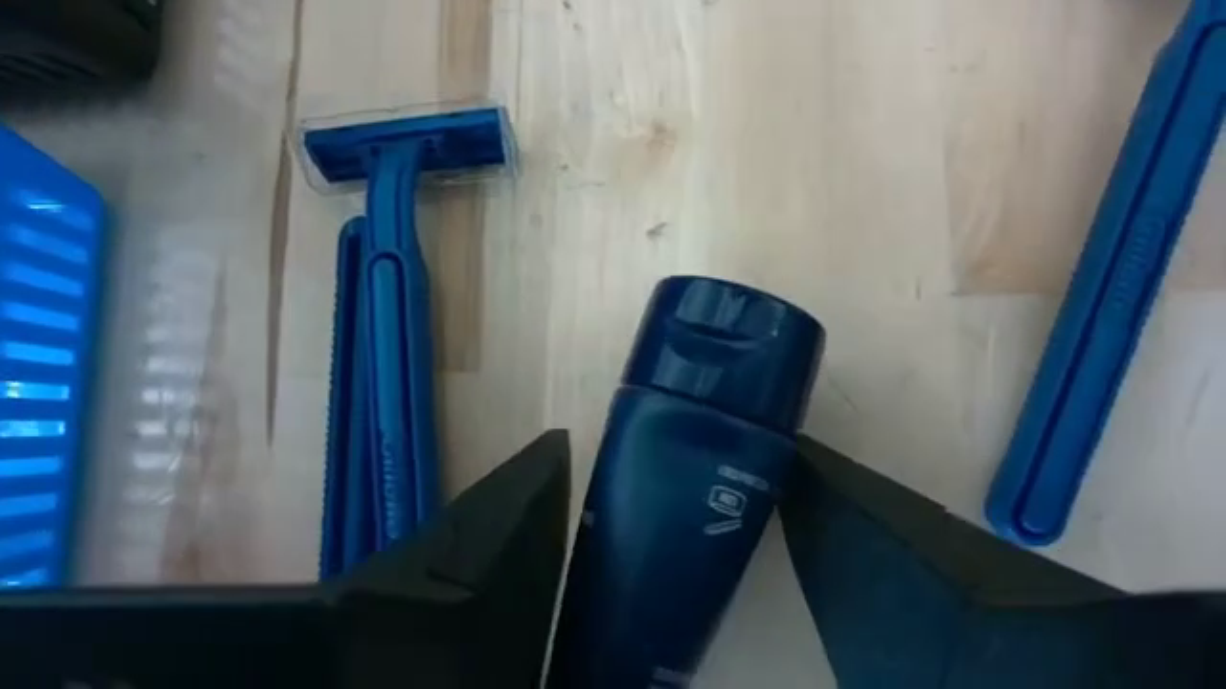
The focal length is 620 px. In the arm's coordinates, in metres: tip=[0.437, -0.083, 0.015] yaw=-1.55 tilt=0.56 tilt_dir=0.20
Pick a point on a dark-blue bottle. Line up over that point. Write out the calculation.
Dark-blue bottle: at (700, 410)
Where the gripper would land: (675, 458)
Gap right in the image ≈ 0.004 m
Gap up in the image ≈ 0.006 m
Image right, in the arm's axes = (cos(yaw), sin(yaw)) = (cos(-1.55), sin(-1.55)) = (0.021, -1.000)
Image up, in the arm's axes = (-sin(yaw), cos(yaw)) = (1.000, 0.021)
Move = gap right × image right + gap up × image up = 0.004 × (0.021, -1.000) + 0.006 × (1.000, 0.021) = (0.006, -0.004) m
New position = tip + move = (0.437, -0.083) + (0.006, -0.004) = (0.443, -0.087) m
Distance to move = √(0.006² + (-0.004)²) = 0.007 m
Lined up already (within 0.02 m)? 0.007 < 0.02, so yes
